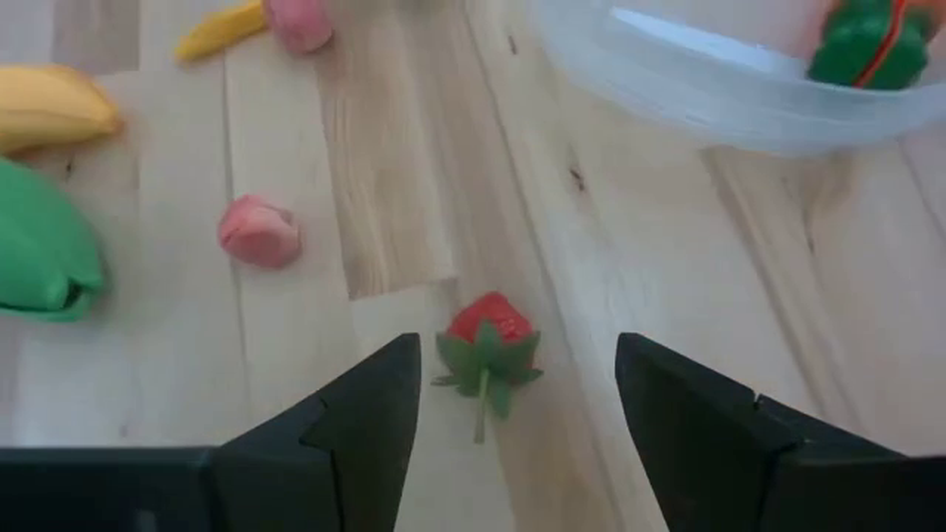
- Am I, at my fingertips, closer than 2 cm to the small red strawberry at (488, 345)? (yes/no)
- No
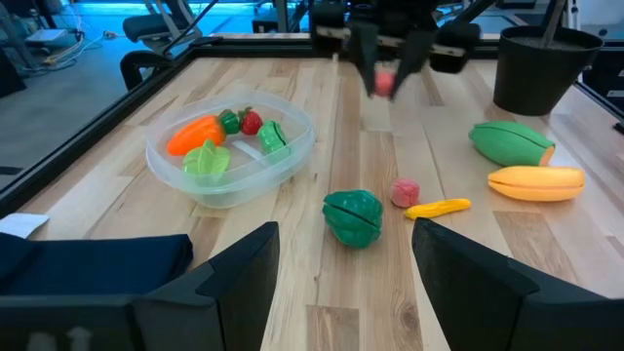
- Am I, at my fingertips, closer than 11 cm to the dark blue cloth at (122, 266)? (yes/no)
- No
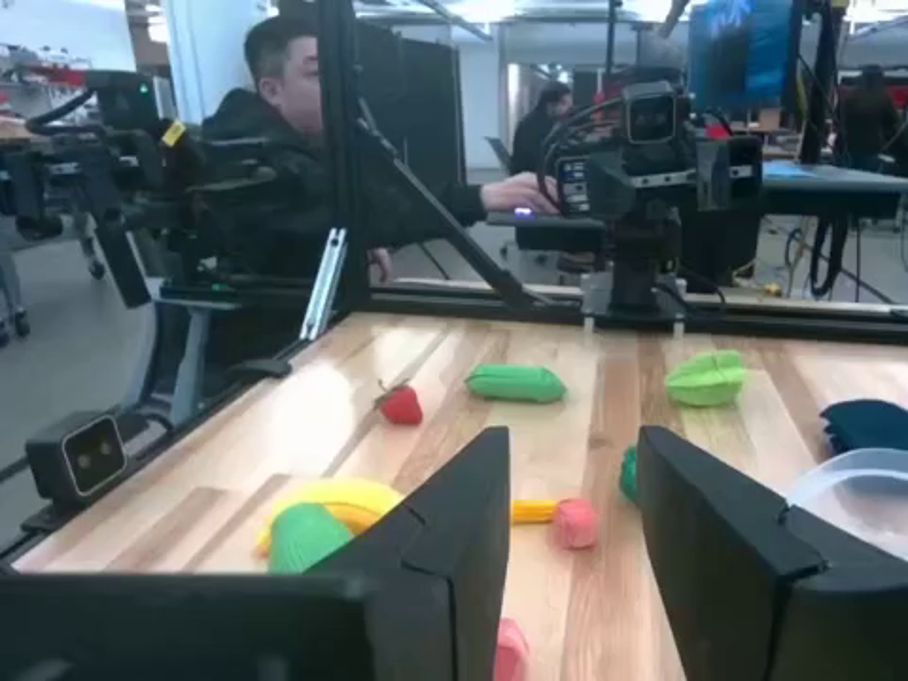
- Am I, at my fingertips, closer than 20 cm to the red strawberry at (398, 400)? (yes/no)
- No
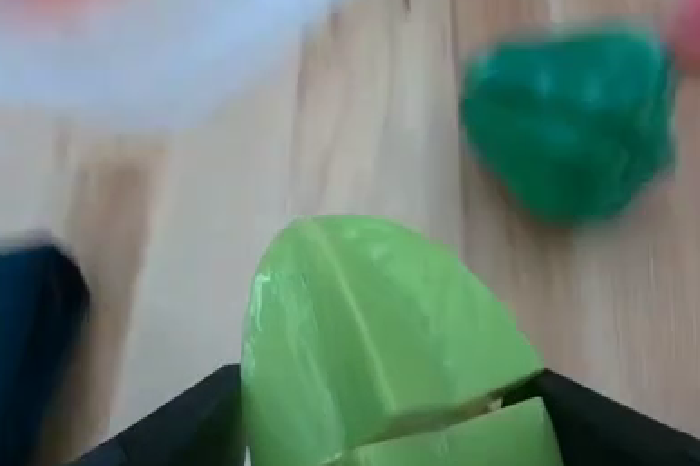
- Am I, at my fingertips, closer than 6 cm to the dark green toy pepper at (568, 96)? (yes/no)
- No
